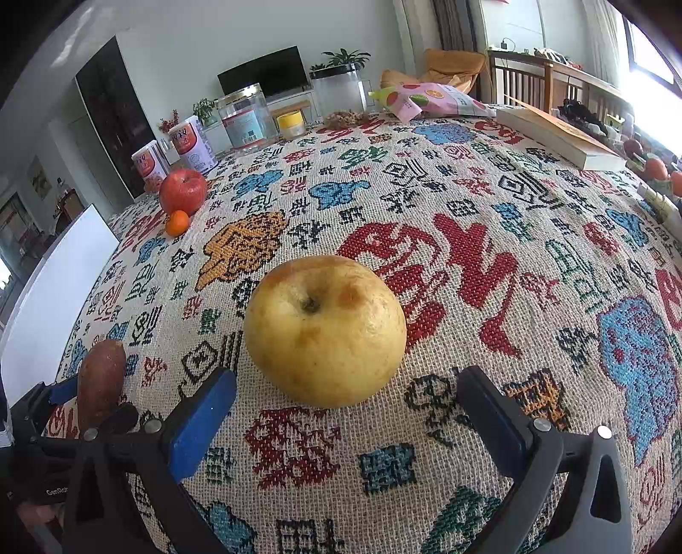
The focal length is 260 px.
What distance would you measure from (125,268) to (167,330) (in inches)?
7.84

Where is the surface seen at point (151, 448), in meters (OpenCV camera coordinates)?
(-0.056, 0.045, 0.051)

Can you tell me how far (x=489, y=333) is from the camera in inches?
4.74

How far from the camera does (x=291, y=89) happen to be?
2074mm

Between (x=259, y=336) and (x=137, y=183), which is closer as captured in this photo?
(x=259, y=336)

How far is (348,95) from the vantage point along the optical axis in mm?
351

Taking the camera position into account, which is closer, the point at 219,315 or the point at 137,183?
the point at 219,315

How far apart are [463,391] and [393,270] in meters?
0.088

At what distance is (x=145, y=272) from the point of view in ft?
0.793

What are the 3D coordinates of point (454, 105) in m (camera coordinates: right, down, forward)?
(0.184, -0.315, 0.328)

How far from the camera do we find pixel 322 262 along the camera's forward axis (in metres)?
0.104

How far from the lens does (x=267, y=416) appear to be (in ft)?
0.387

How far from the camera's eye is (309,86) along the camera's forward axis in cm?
208.2

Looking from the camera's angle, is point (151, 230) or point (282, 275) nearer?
point (282, 275)

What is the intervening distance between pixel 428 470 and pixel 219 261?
8.39 inches

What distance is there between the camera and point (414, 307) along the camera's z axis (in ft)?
0.463

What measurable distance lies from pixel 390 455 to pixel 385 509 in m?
0.025

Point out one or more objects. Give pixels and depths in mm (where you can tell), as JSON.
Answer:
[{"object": "yellow apple", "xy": [323, 330], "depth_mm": 87}, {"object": "snack bag", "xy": [431, 100], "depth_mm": 323}, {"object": "book", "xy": [559, 137]}]
